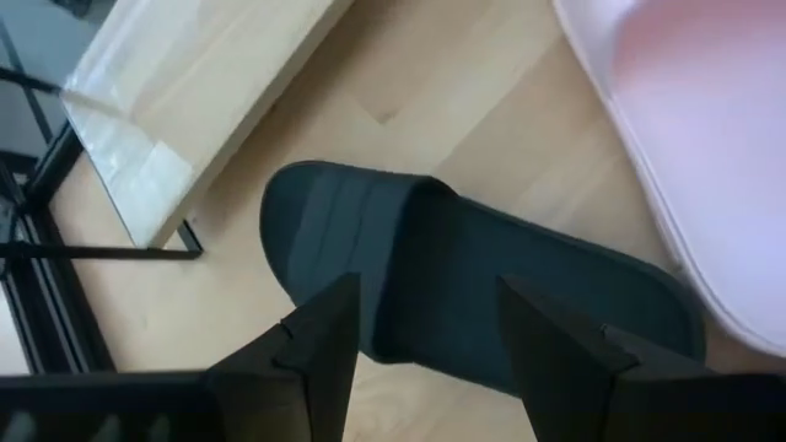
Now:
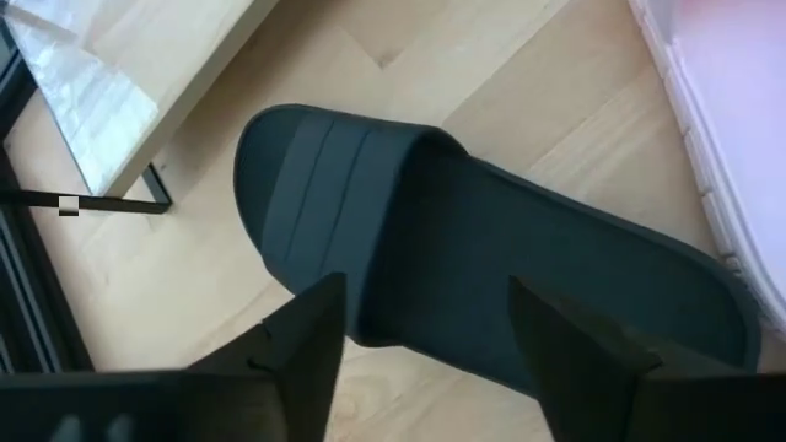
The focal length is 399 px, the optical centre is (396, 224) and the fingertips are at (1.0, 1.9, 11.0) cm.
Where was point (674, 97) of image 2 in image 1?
[621, 139]
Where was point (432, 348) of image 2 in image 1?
[440, 362]
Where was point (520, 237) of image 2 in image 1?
[507, 263]
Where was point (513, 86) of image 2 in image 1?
[493, 136]
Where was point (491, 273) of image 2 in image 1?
[485, 292]
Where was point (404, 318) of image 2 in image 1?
[414, 337]
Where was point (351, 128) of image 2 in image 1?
[359, 179]
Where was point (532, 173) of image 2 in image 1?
[514, 209]
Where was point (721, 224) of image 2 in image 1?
[669, 243]
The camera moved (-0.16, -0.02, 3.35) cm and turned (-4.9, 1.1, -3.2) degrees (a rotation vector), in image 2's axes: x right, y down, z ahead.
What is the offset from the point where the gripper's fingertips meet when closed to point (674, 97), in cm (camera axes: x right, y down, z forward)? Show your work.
In image 1: (621, 139)
Lens distortion: small
Corrected for the turn = (621, 139) rotated by (4.9, -1.1, 3.2) degrees = (621, 116)
Disparity in x = 621 - 674 = -53 px
Pixels from centre = 621 - 396 = 225 px
Depth = (focal length * move right - pixels from centre * move ahead) / disparity = (399 * (-0.16) - 225 * 3.35) / (-53) = (-63.84 - 753.75) / (-53) = -817.59 / (-53) = 15.4 cm
Right of the camera ~ 10.9 cm
Down from the camera ~ -5.0 cm
Offset = (right, down, depth) - fingertips = (10.9, -5.0, 15.4) - (1.0, 1.9, 11.0) = (9.9, -6.9, 4.4) cm
Would the fingertips close on that exact spot? no
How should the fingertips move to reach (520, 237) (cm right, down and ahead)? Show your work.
In image 1: (507, 263)
Lens distortion: small
Corrected for the turn = (507, 263) rotated by (4.9, -1.1, 3.2) degrees = (497, 235)
Disparity in x = 497 - 520 = -23 px
Pixels from centre = 497 - 396 = 101 px
Depth = (focal length * move right - pixels from centre * move ahead) / disparity = (399 * (-0.16) - 101 * 3.35) / (-23) = (-63.84 - 338.35) / (-23) = -402.19 / (-23) = 17.5 cm
Right of the camera = (x - centre x) * depth / focal length = (520 - 396) * 17.5 / 399 = 5.4 cm
Down from the camera = (y - centre y) * depth / focal length = (237 - 224) * 17.5 / 399 = 0.6 cm
Offset = (right, down, depth) - fingertips = (5.4, 0.6, 17.5) - (1.0, 1.9, 11.0) = (4.4, -1.3, 6.5) cm
Would the fingertips close on that exact spot? no
